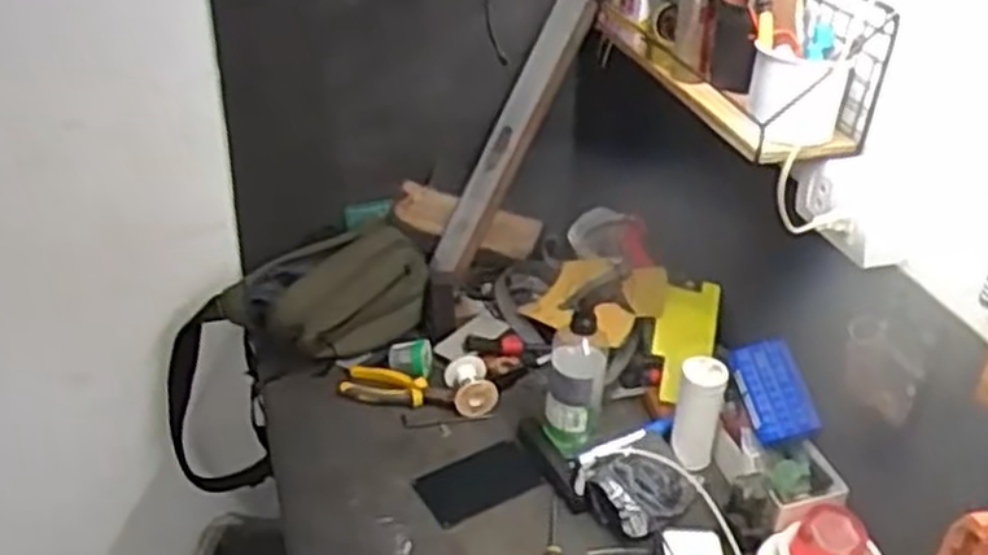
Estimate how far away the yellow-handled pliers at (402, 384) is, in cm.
123.4
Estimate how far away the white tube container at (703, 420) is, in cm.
111.3
